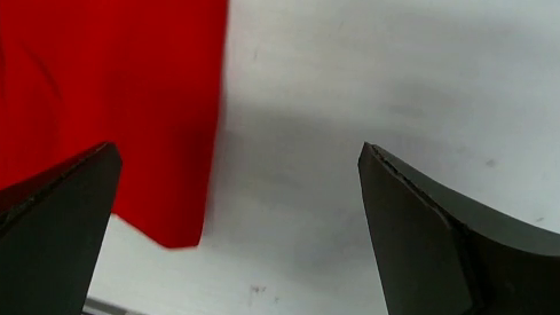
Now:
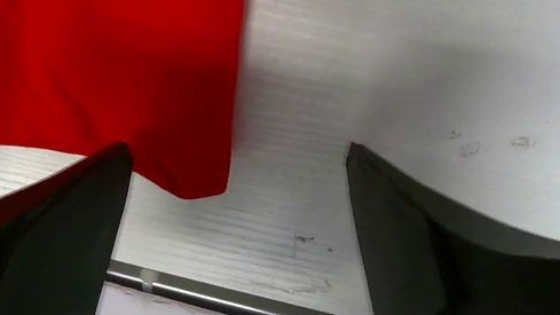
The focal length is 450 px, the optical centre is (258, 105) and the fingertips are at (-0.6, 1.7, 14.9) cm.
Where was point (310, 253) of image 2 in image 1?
[262, 302]
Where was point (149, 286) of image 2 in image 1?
out of view
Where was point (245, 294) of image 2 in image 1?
out of view
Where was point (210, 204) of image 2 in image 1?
[186, 257]
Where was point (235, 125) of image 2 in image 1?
[211, 182]
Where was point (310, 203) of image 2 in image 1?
[263, 259]
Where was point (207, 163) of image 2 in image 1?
[186, 210]
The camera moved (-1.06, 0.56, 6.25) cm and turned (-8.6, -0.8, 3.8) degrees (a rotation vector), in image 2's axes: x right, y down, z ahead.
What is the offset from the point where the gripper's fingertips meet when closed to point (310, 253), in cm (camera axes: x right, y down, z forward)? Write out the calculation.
In image 1: (262, 302)
Lens distortion: small
Without the rotation = (262, 302) rotated by (8.6, 0.8, -3.8) degrees = (278, 225)
Disparity in x = 278 - 310 = -32 px
Pixels from centre = 278 - 258 = 20 px
Depth = (focal length · move right - pixels from centre · move ahead) / disparity = (450 · (-1.06) - 20 · 6.25) / (-32) = (-477 - 125) / (-32) = -602 / (-32) = 18.8 cm
Right of the camera = (x - centre x) · depth / focal length = (310 - 258) · 18.8 / 450 = 2.2 cm
Down from the camera = (y - centre y) · depth / focal length = (253 - 105) · 18.8 / 450 = 6.2 cm
Offset = (right, down, depth) - fingertips = (2.2, 6.2, 18.8) - (-0.6, 1.7, 14.9) = (2.8, 4.5, 3.9) cm
Between the fingers? no
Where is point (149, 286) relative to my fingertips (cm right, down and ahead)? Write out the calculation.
In image 1: out of view, so can't triangulate
Depth ≈ 21.3 cm
Right of the camera = (x - centre x) · depth / focal length = (149 - 258) · 21.3 / 450 = -5.2 cm
Down from the camera = (y - centre y) · depth / focal length = (286 - 105) · 21.3 / 450 = 8.6 cm
Offset = (right, down, depth) - fingertips = (-5.2, 8.6, 21.3) - (-0.6, 1.7, 14.9) = (-4.6, 6.9, 6.4) cm
Between the fingers? no
